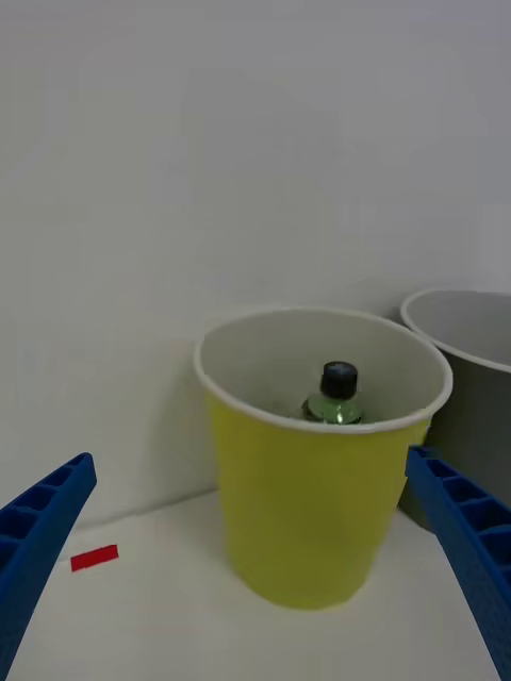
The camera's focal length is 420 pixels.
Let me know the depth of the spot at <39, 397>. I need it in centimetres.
37.5
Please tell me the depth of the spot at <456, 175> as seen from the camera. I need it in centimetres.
45.3
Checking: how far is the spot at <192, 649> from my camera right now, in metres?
0.352
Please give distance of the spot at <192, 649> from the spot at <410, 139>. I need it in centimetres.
51.4
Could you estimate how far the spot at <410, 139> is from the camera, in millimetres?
416
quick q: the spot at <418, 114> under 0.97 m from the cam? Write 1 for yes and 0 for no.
1
